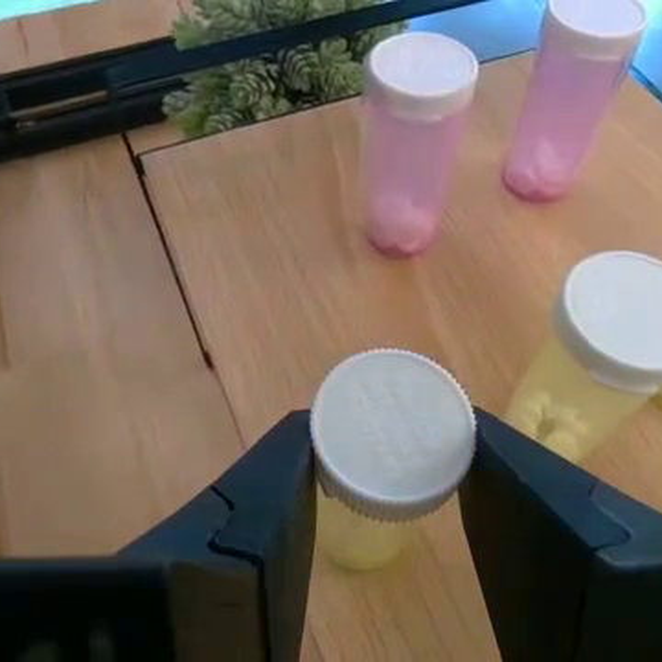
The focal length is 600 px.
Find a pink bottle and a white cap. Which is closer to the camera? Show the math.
Pink bottle: at (591, 30), depth ≈ 15.2 cm
White cap: at (390, 407), depth ≈ 9.5 cm
Comparison: 9.5 < 15.2
Closer: white cap
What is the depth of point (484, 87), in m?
0.233
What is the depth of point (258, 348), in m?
0.171
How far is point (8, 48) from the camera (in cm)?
47.7
